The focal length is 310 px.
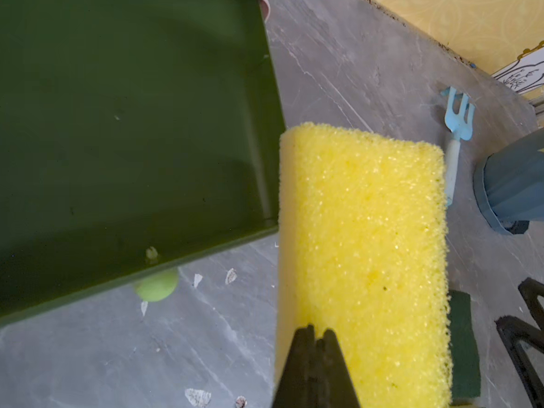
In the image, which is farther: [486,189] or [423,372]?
[486,189]

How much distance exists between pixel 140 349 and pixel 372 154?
0.246m

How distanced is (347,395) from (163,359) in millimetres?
238

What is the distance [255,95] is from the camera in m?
0.227

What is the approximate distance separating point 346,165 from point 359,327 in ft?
0.159

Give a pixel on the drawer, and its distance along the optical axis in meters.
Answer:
(54,116), 0.184 meters

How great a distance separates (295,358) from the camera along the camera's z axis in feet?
0.272

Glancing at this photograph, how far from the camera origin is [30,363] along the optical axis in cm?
24.3

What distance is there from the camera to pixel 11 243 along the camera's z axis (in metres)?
0.181

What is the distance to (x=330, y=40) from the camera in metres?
0.415

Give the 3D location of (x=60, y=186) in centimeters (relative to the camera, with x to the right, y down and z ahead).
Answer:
(-11.7, -1.0, 19.0)

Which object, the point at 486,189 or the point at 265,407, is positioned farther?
the point at 486,189

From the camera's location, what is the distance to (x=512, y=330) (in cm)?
23.2

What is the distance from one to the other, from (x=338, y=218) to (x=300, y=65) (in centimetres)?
33.5

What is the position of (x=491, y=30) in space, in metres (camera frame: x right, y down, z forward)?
(0.417, -0.307, 0.517)

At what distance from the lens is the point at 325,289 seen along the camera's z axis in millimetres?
98

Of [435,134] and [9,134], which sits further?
[435,134]

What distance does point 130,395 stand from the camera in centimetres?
26.1
